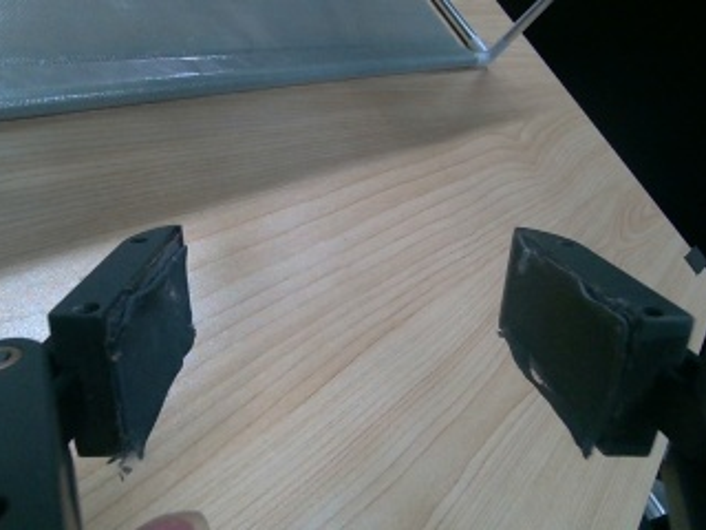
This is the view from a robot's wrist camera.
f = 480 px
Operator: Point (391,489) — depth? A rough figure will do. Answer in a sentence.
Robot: The depth of point (391,489) is 19 cm.
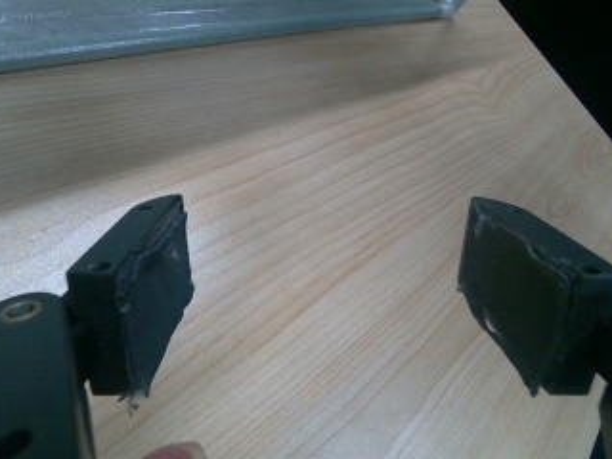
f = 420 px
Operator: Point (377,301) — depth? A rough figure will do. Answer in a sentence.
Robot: The depth of point (377,301) is 20 cm.
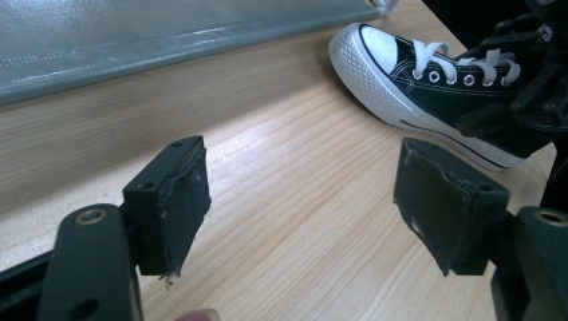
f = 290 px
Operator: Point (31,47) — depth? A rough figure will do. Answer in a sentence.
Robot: The depth of point (31,47) is 17 cm.
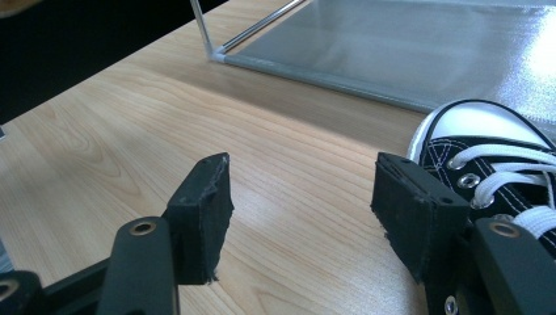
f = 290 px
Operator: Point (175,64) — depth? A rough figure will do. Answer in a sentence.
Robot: The depth of point (175,64) is 42 cm.
